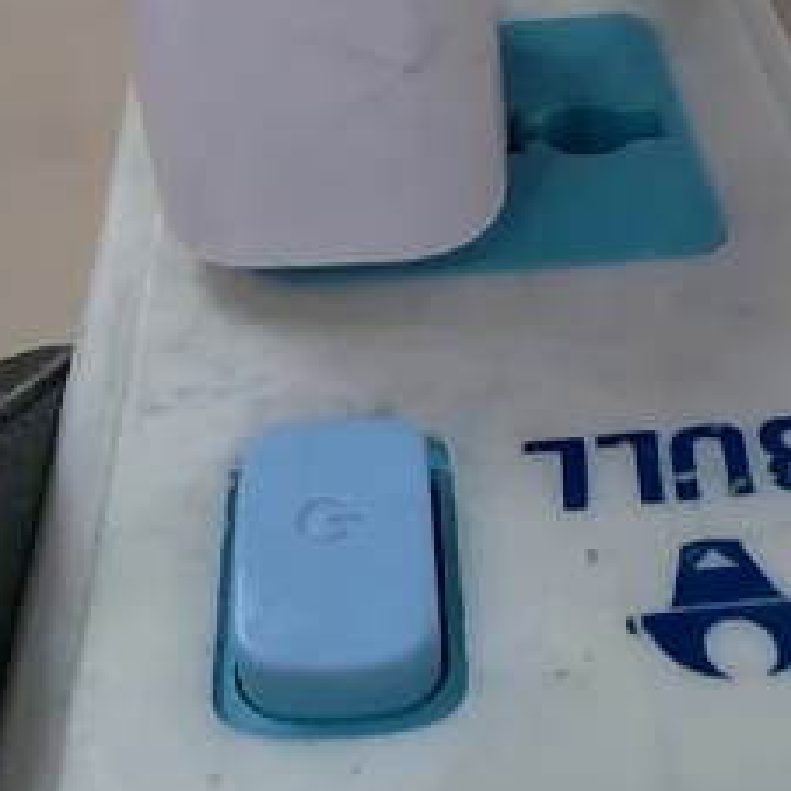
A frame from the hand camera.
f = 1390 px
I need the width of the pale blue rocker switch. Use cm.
1.1

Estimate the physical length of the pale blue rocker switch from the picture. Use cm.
1.7

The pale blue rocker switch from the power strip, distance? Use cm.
1.3

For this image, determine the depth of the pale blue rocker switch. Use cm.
7.0

